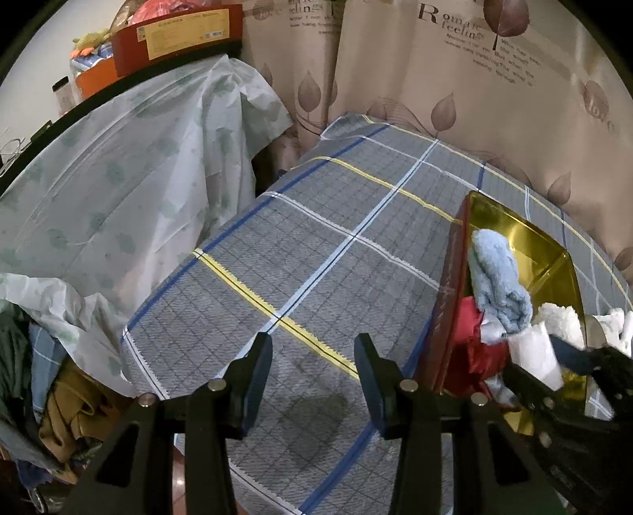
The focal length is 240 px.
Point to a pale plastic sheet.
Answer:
(139, 178)

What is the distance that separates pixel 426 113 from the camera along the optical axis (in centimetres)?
37.8

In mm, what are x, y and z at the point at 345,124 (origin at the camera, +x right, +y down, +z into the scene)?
(66, -300, 421)

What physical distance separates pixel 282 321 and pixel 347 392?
7.3cm

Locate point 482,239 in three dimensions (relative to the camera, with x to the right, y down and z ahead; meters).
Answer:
(0.162, -0.032, 0.189)

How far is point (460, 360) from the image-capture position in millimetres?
143

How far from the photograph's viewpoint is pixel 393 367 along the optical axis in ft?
0.28

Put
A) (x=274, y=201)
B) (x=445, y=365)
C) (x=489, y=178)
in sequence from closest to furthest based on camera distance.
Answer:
(x=445, y=365) < (x=274, y=201) < (x=489, y=178)

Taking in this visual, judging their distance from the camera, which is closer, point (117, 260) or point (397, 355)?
point (397, 355)

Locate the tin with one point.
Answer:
[526, 242]

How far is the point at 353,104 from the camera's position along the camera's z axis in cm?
40.7

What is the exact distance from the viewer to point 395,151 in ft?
1.14

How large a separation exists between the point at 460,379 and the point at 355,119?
1.603 feet

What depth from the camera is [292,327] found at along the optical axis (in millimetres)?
182

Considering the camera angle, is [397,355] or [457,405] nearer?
[457,405]

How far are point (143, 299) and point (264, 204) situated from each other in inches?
20.45

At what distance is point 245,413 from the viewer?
0.223ft

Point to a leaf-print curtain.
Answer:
(475, 79)

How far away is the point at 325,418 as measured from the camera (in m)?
0.14

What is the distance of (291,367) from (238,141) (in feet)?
2.12

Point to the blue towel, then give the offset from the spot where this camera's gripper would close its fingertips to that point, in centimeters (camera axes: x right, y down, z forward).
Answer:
(499, 277), offset (14.3, -3.1, 1.5)
